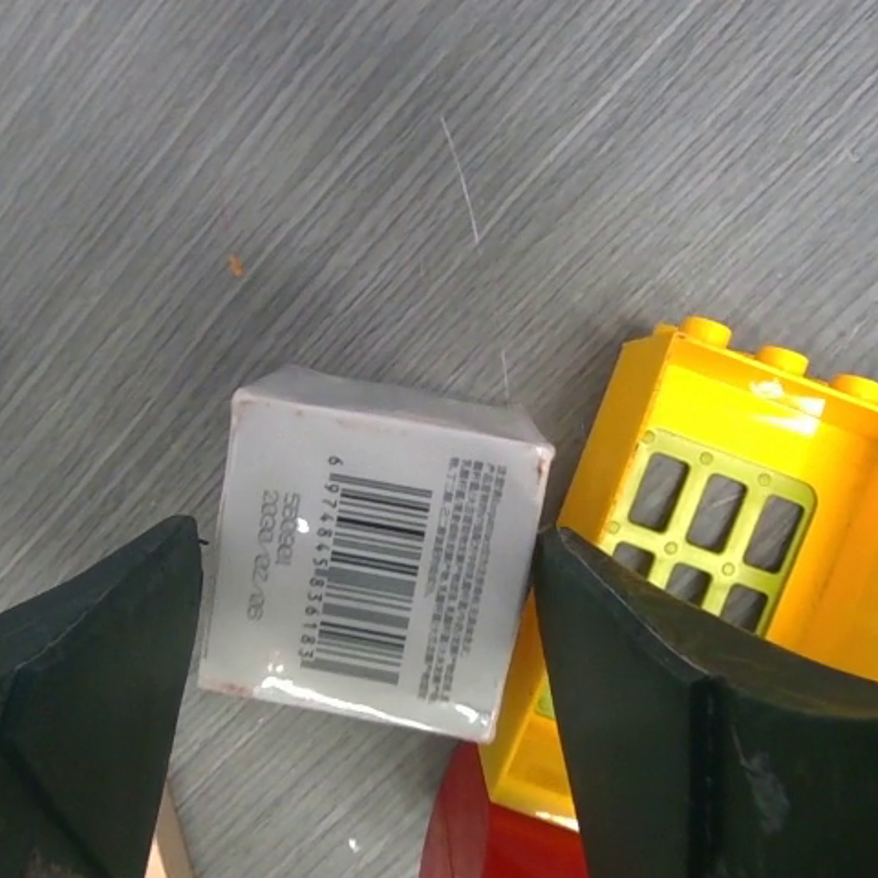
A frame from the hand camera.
end effector approach distance the red-and-yellow block seen at (866, 465):
3 centimeters
the red-and-yellow block seen at (866, 465) L/R of the jaws:
Right
viewer distance to the small white barcode box seen at (386, 476):
14 centimeters
